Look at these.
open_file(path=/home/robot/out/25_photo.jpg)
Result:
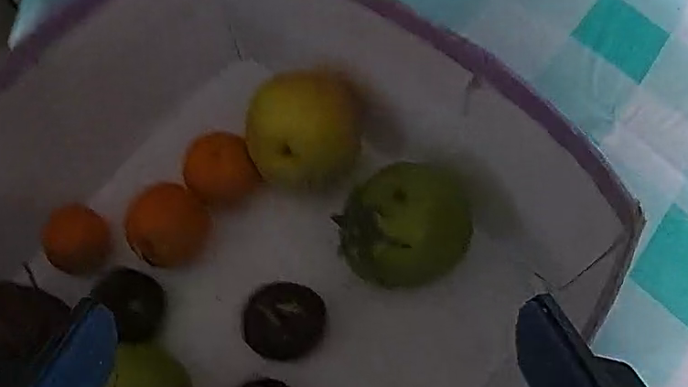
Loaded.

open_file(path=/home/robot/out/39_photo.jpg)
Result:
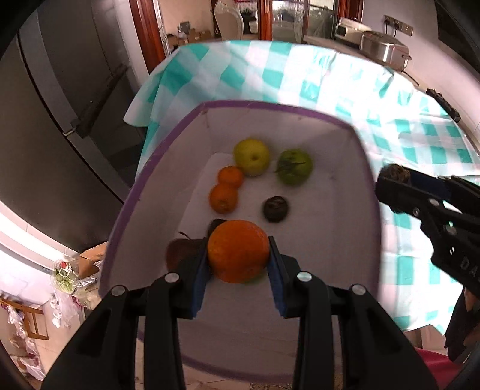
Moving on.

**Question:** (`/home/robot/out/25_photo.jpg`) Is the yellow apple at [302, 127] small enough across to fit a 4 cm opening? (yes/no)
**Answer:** No

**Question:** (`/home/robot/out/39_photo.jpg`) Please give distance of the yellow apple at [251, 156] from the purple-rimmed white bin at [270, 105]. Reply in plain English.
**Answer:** The actual distance between the yellow apple at [251, 156] and the purple-rimmed white bin at [270, 105] is close to 8.7 cm.

